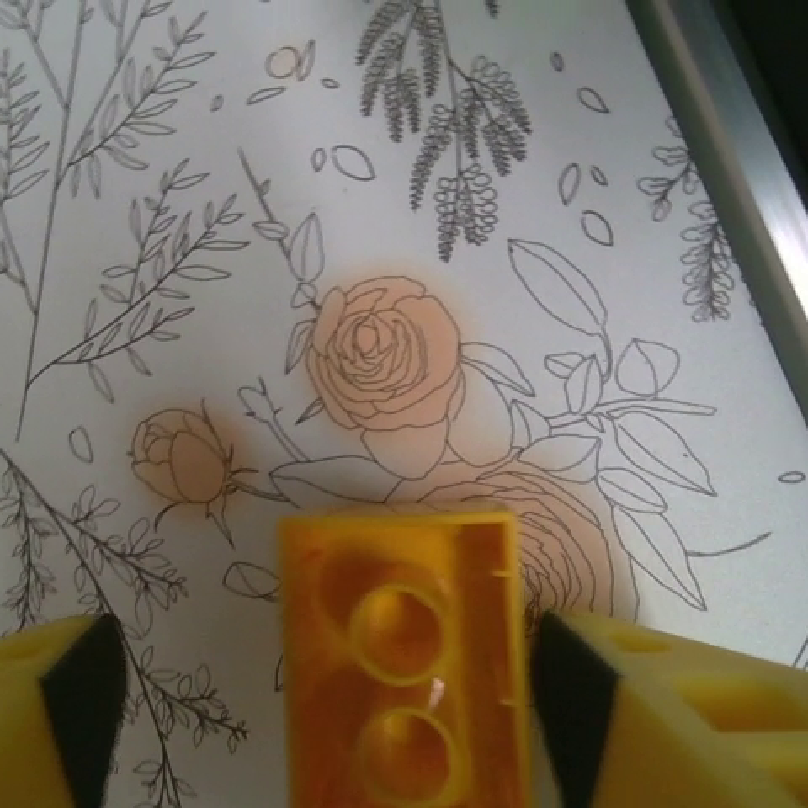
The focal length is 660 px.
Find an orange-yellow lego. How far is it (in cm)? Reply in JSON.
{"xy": [398, 648], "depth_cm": 8.7}
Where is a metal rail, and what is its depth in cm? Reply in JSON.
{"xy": [749, 219], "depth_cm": 10.1}
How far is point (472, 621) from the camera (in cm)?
8.7
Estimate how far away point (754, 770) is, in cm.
5.5
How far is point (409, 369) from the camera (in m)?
0.110
